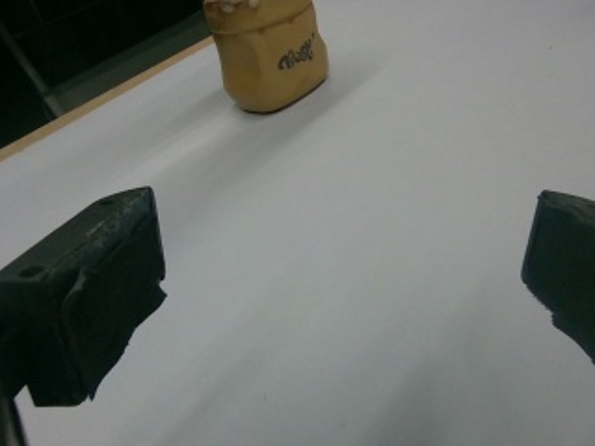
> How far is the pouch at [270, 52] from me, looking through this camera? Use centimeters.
Looks like 27.8 cm.
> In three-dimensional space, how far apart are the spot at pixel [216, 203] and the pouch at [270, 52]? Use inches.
Estimated: 4.5 in.
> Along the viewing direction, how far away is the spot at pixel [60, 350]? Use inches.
Roughly 2.6 in.
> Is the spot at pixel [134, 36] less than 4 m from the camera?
Yes
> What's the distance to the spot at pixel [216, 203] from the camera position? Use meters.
About 0.241 m.
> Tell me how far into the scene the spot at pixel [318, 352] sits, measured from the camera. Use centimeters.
The spot at pixel [318, 352] sits about 15.2 cm away.
